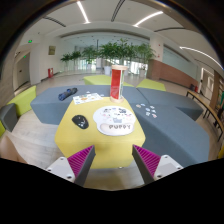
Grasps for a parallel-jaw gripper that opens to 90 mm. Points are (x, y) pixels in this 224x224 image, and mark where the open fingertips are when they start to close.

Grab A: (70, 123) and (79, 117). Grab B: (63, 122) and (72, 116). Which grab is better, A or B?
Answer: A

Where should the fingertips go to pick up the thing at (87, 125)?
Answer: [[74, 127], [88, 119]]

